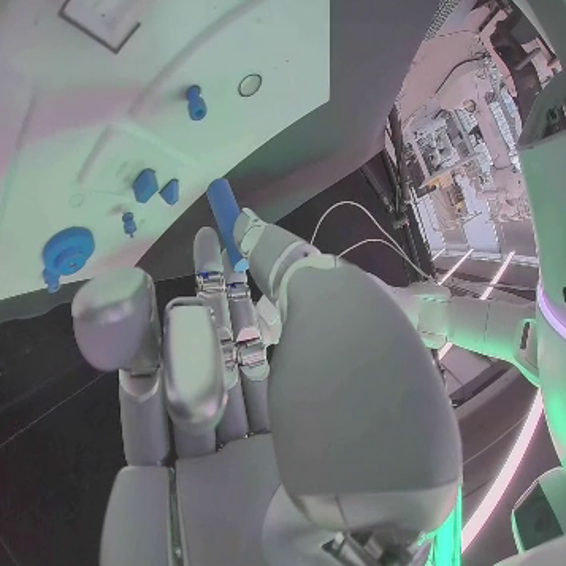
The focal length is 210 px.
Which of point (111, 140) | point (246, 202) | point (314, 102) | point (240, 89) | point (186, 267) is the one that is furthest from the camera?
point (186, 267)

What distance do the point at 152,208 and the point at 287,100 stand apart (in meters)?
0.191

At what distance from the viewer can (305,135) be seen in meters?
0.298

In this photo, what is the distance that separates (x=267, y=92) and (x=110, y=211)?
19.1 centimetres

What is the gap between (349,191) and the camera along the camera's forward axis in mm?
670

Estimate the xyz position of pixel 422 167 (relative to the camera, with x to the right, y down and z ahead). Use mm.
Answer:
(1813, -1255, 2328)

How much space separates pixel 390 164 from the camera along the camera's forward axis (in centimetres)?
65.7

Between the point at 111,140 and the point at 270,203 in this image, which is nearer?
the point at 111,140

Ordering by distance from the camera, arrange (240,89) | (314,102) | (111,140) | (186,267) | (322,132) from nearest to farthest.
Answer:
(111,140)
(240,89)
(314,102)
(322,132)
(186,267)

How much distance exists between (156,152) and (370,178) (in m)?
0.658

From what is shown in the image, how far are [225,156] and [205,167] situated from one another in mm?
27

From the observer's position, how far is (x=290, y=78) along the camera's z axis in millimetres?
178

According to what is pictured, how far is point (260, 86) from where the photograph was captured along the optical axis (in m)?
0.167

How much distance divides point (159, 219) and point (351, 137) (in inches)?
14.53

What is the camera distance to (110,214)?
19.0 cm

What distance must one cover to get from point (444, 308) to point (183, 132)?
1.580 feet

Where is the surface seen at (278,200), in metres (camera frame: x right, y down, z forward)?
(-0.012, -0.162, 0.513)

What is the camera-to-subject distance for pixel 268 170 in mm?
343

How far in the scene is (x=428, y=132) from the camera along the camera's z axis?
2554 mm

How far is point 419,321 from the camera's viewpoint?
38.2 cm

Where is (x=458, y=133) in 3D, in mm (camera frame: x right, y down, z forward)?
(2517, -1797, 2215)

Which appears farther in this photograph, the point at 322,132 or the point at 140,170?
the point at 322,132

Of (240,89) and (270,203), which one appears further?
(270,203)
